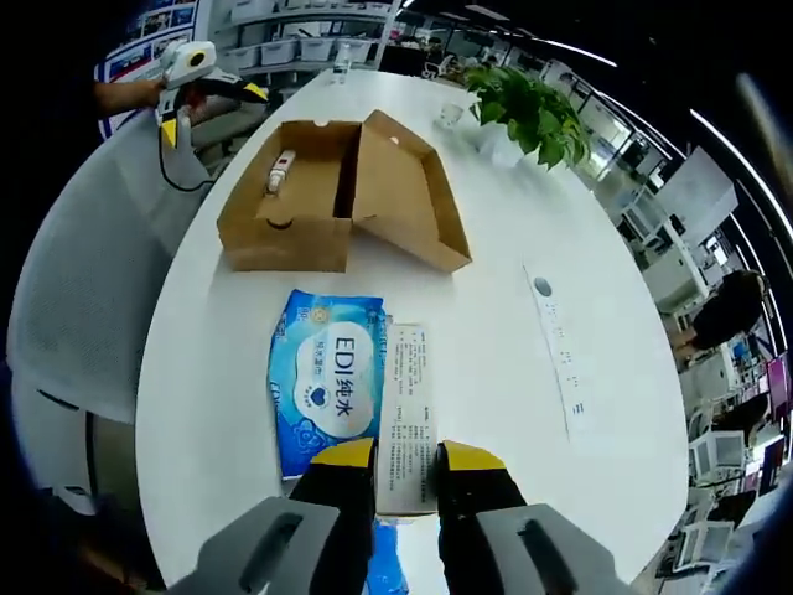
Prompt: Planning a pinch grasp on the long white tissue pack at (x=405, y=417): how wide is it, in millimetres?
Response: approximately 25 millimetres

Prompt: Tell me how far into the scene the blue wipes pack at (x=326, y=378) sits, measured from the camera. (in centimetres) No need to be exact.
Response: approximately 23 centimetres

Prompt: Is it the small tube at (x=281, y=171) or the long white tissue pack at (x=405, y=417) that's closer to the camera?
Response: the long white tissue pack

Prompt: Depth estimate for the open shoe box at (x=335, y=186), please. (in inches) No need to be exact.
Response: approximately 15 inches

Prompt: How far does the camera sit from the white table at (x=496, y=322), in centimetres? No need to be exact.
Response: approximately 35 centimetres

